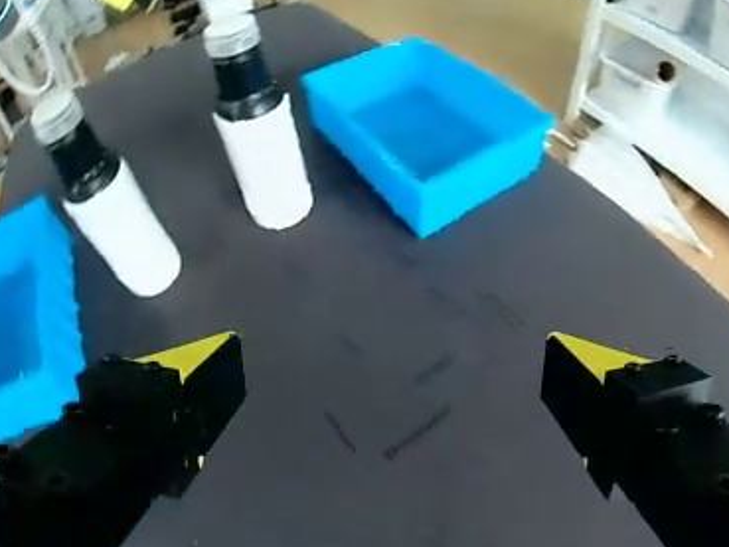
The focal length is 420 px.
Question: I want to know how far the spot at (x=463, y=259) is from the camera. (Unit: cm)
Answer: About 36.0 centimetres

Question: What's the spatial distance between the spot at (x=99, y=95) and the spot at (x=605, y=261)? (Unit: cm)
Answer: About 82.7 centimetres

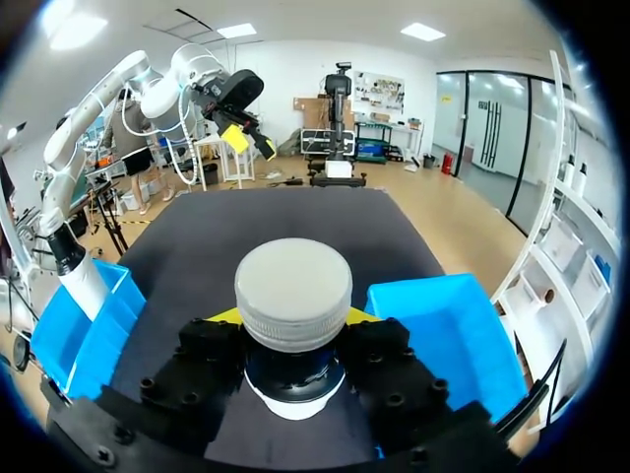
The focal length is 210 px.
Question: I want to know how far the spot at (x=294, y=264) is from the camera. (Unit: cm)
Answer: About 7.9 centimetres

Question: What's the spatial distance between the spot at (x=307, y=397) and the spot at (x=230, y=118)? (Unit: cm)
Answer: About 39.9 centimetres

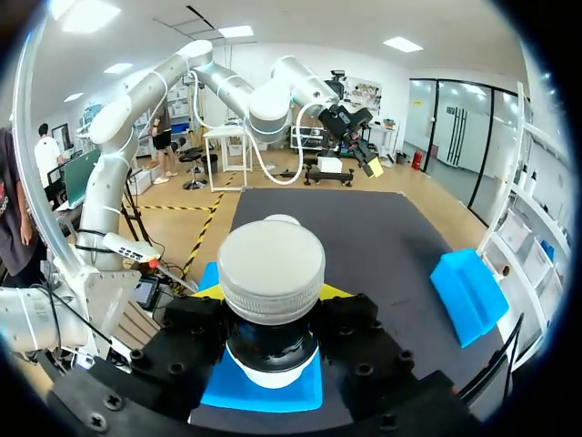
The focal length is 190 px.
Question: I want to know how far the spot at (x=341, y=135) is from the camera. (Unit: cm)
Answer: About 38.2 centimetres

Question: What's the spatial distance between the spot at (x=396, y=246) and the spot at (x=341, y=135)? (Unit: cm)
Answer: About 32.6 centimetres

